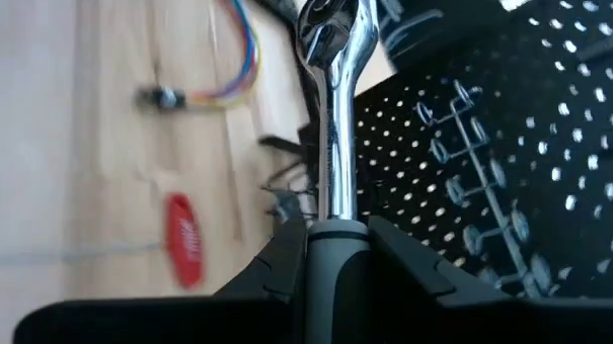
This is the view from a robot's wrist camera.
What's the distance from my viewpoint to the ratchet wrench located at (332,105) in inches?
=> It's roughly 3.9 inches from the lens.
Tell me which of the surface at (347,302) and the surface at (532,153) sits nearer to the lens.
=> That's the surface at (347,302).
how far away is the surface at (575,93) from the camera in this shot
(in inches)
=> About 11.0 inches from the camera.
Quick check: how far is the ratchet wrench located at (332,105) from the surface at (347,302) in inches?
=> 2.2 inches or so.
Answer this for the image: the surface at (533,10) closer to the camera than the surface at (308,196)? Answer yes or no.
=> Yes.
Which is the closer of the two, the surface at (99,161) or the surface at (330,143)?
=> The surface at (330,143), I think.
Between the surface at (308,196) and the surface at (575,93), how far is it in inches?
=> About 11.3 inches apart.
